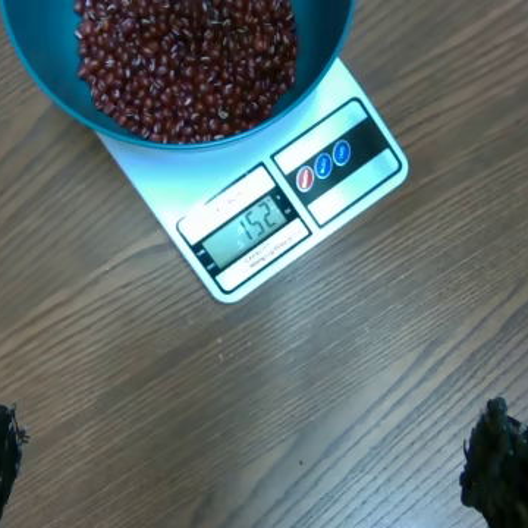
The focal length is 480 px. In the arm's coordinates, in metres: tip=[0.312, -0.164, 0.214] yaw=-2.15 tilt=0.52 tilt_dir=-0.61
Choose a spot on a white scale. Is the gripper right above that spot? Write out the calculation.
White scale: pixel (251, 198)
Going straight down, the gripper lands at: (243, 337)
Error right in the picture ≈ 0.004 m
Error up in the picture ≈ 0.089 m
Picture right, in the arm's axes = (cos(yaw), sin(yaw)) = (cos(-2.15), sin(-2.15)) = (-0.547, -0.837)
Picture up, in the arm's axes = (-sin(yaw), cos(yaw)) = (0.837, -0.547)
Move = error right * picture right + error up * picture up = 0.004 * (-0.547, -0.837) + 0.089 * (0.837, -0.547) = (0.072, -0.052) m
New position = tip + move = (0.312, -0.164) + (0.072, -0.052) = (0.384, -0.216) m
Distance to move = sqrt(0.072^2 + (-0.052)^2) = 0.089 m
Lined up (within 0.02 m)? 0.089 >= 0.02, so no
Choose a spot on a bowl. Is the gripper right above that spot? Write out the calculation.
Bowl: pixel (41, 21)
Going straight down, the gripper lands at: (243, 337)
Error right in the picture ≈ -0.107 m
Error up in the picture ≈ 0.169 m
Picture right, in the arm's axes = (cos(yaw), sin(yaw)) = (cos(-2.15), sin(-2.15)) = (-0.547, -0.837)
Picture up, in the arm's axes = (-sin(yaw), cos(yaw)) = (0.837, -0.547)
Move = error right * picture right + error up * picture up = -0.107 * (-0.547, -0.837) + 0.169 * (0.837, -0.547) = (0.200, -0.003) m
New position = tip + move = (0.312, -0.164) + (0.200, -0.003) = (0.512, -0.167) m
Distance to move = sqrt(0.200^2 + (-0.003)^2) = 0.200 m
Lined up (within 0.02 m)? 0.200 >= 0.02, so no
